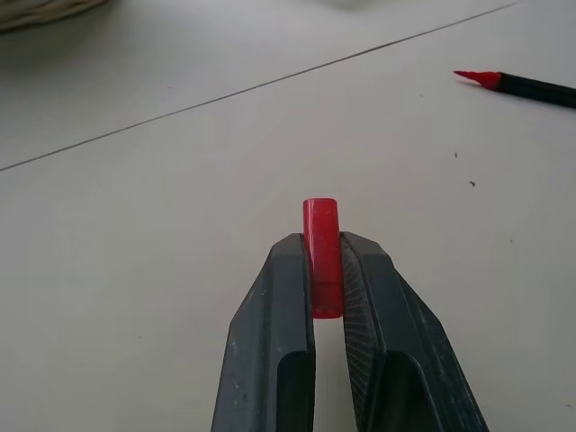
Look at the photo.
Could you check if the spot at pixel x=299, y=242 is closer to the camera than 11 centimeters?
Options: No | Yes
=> Yes
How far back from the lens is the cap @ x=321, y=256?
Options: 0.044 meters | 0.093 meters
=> 0.093 meters
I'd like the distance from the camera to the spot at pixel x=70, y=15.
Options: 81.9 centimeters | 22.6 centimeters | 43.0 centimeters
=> 22.6 centimeters
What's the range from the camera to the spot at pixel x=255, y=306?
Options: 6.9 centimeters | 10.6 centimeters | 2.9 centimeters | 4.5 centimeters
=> 6.9 centimeters
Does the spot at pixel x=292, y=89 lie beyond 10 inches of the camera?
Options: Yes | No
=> No
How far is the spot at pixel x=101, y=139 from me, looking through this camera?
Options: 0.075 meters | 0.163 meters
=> 0.163 meters
